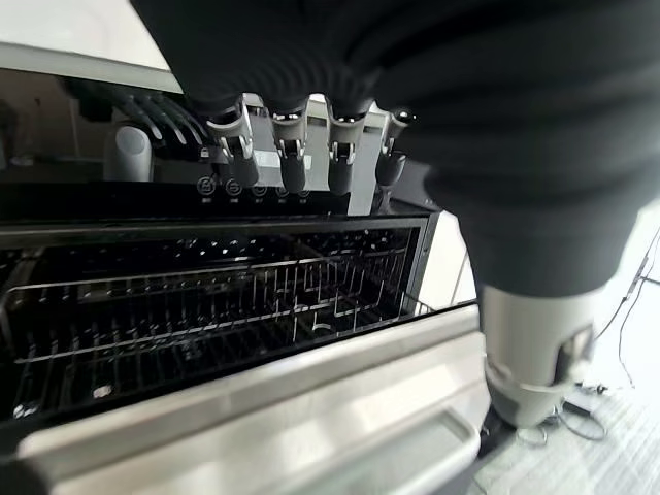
| the point at (340, 216)/the point at (18, 190) closer to camera | point at (18, 190) |
| the point at (191, 98)/the point at (207, 31) closer to camera | point at (207, 31) |
| the point at (209, 76)/the point at (464, 433) closer to camera | point at (209, 76) |
